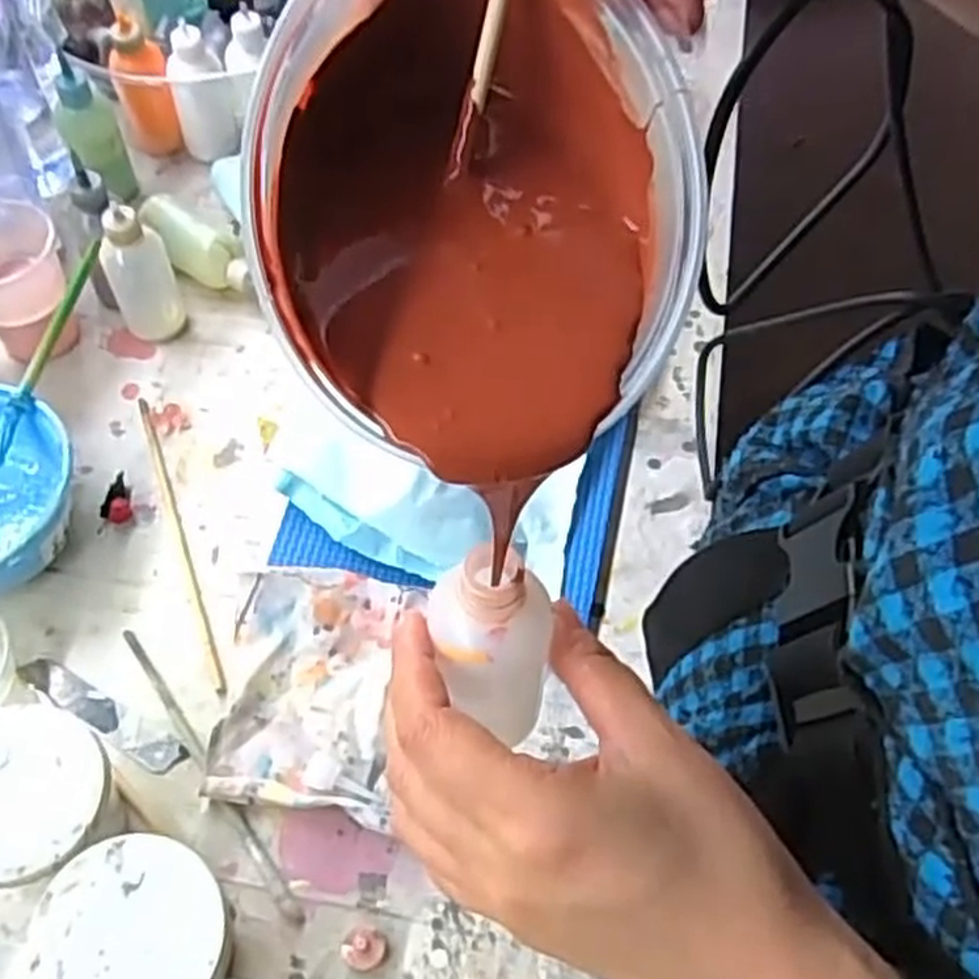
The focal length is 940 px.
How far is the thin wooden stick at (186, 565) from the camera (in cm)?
51.3
